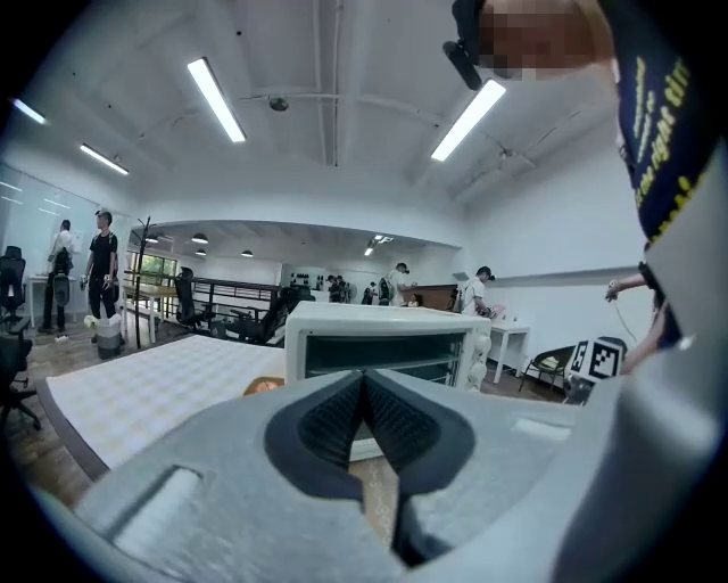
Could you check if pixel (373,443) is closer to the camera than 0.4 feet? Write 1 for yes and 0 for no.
0
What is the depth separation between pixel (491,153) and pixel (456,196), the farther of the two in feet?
It's 3.6 feet farther away.
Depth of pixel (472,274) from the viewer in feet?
10.1 feet from the camera.
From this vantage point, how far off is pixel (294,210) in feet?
Roughly 9.0 feet.
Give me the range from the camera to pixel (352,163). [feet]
I'd estimate 9.3 feet.
